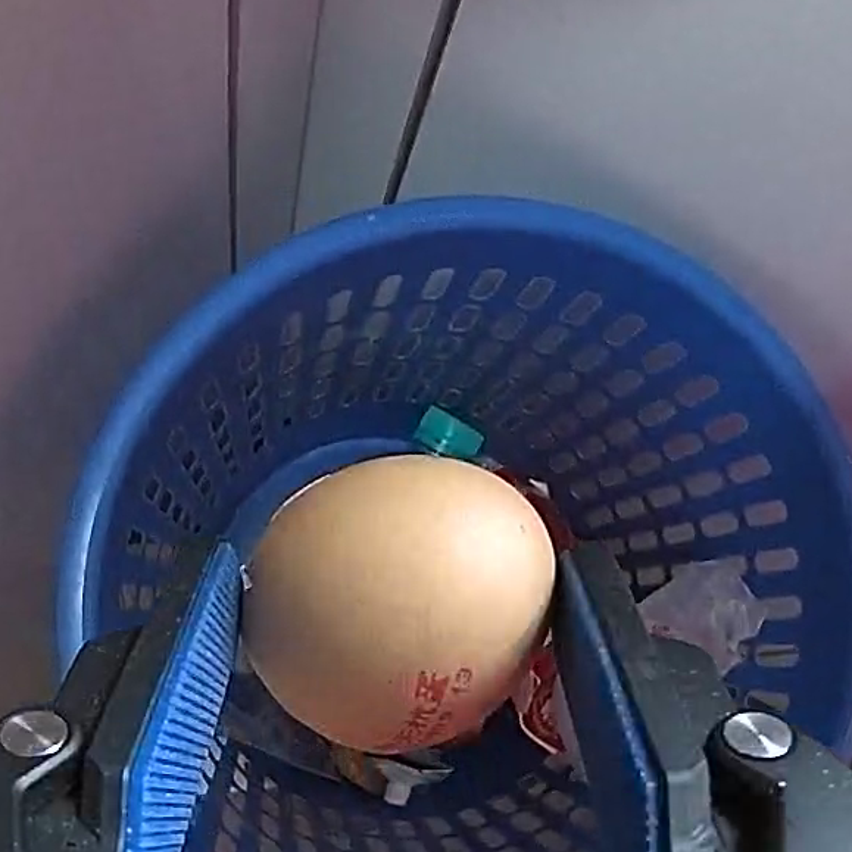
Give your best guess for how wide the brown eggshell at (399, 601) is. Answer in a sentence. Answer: The breadth of the brown eggshell at (399, 601) is about 3.7 centimeters.
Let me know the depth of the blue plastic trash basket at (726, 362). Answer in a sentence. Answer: From the viewpoint of this photo, the blue plastic trash basket at (726, 362) is 28.3 centimeters away.
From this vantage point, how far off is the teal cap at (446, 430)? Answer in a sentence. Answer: The camera's distance to the teal cap at (446, 430) comes out to 41.0 centimeters.
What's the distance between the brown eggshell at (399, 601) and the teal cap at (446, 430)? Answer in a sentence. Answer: Measured point to point, the brown eggshell at (399, 601) and the teal cap at (446, 430) are 30.9 centimeters apart.
